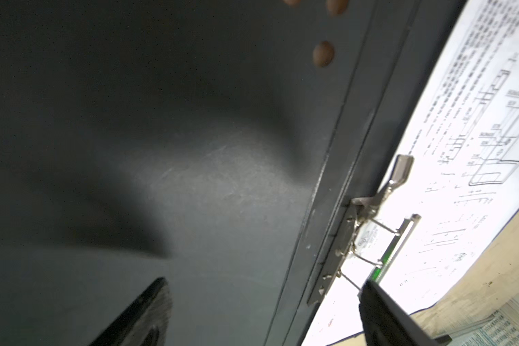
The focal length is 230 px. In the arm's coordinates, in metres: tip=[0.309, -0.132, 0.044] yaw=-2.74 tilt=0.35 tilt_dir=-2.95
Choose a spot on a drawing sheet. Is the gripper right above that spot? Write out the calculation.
Drawing sheet: at (487, 107)
Where the gripper would land: (251, 235)
Offset right in the image: about 0.142 m
Offset up in the image: about 0.052 m
Image right, in the arm's axes = (cos(yaw), sin(yaw)) = (cos(-2.74), sin(-2.74)) = (-0.920, -0.391)
Image up, in the arm's axes = (-sin(yaw), cos(yaw)) = (0.391, -0.920)
Move = offset right * image right + offset up * image up = 0.142 * (-0.920, -0.391) + 0.052 * (0.391, -0.920) = (-0.110, -0.103) m
New position = tip + move = (0.309, -0.132) + (-0.110, -0.103) = (0.199, -0.235) m
Distance to move = sqrt((-0.110)^2 + (-0.103)^2) = 0.151 m
Lined up (within 0.02 m)? 0.151 >= 0.02, so no
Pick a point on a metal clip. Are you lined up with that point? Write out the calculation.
Metal clip: at (364, 220)
Where the gripper would land: (251, 235)
Offset right in the image: about 0.071 m
Offset up in the image: about -0.009 m (measured in the arm's xy plane; from this camera angle, the point appears above the landing spot)
Image right, in the arm's axes = (cos(yaw), sin(yaw)) = (cos(-2.74), sin(-2.74)) = (-0.920, -0.391)
Image up, in the arm's axes = (-sin(yaw), cos(yaw)) = (0.391, -0.920)
Move = offset right * image right + offset up * image up = 0.071 * (-0.920, -0.391) + (-0.009) * (0.391, -0.920) = (-0.069, -0.019) m
New position = tip + move = (0.309, -0.132) + (-0.069, -0.019) = (0.240, -0.151) m
Distance to move = sqrt((-0.069)^2 + (-0.019)^2) = 0.072 m
Lined up (within 0.02 m)? 0.072 >= 0.02, so no
